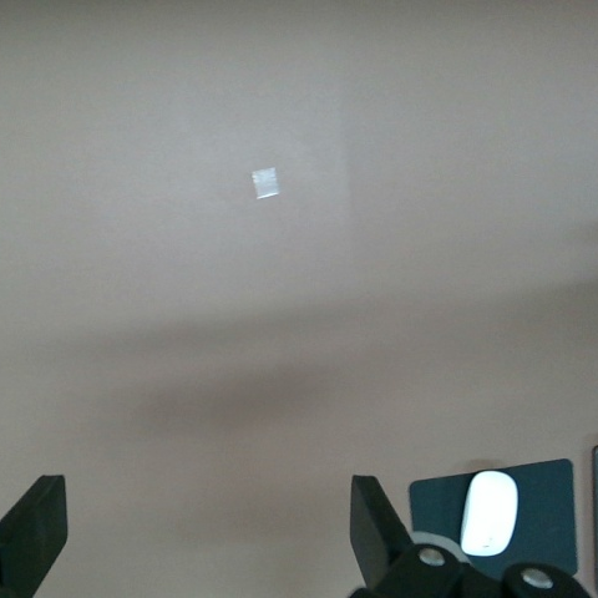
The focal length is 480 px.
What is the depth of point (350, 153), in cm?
53.9
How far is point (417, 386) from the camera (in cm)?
58.1
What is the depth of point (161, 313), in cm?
56.1
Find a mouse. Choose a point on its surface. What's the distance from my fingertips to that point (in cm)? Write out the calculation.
Where the fingertips would meet: pixel (209, 487), depth ≈ 16.4 cm
Mouse: pixel (490, 515), depth ≈ 58.8 cm
Forward = object depth - fingertip depth = 58.8 - 16.4 = 42.4 cm
Right of the fingertips ≈ 31.8 cm
Down from the fingertips ≈ 19.7 cm
Total distance = sqrt(forward^2 + right^2 + down^2) = sqrt(42.4^2 + 31.8^2 + 19.7^2) = 56.5 cm
